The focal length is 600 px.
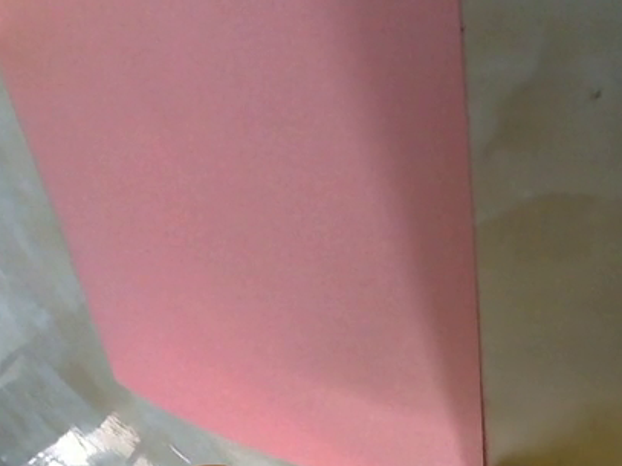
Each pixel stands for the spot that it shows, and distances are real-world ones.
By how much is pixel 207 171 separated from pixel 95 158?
0.107 ft

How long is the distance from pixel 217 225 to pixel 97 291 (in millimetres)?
61

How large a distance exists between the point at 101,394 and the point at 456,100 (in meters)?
0.158

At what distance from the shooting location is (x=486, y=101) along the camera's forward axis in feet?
0.199

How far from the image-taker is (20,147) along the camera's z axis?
0.138 m

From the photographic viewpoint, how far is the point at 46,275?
16.6 centimetres

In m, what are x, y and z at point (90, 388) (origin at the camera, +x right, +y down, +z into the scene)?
(-0.068, 0.049, 0.189)

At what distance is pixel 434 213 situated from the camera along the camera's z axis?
0.071 m

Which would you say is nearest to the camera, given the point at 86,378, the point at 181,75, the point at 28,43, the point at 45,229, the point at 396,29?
the point at 396,29

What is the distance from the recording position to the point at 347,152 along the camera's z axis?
0.249 ft

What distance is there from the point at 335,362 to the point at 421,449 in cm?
2.0

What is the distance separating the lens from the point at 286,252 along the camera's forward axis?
0.093 metres

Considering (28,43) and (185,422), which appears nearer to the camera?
(28,43)

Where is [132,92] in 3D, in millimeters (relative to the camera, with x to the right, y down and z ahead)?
(-29, -23, 101)

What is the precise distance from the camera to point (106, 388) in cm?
18.0

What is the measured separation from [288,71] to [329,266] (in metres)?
0.028

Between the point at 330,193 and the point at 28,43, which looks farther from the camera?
the point at 28,43

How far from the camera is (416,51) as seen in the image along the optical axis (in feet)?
0.209

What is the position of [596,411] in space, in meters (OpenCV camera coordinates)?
(0.034, 0.021, 0.069)

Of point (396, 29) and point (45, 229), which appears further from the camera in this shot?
point (45, 229)

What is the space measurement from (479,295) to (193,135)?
50 millimetres

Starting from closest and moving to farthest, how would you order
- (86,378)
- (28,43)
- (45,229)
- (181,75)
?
1. (181,75)
2. (28,43)
3. (45,229)
4. (86,378)

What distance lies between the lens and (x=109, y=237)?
0.428 ft
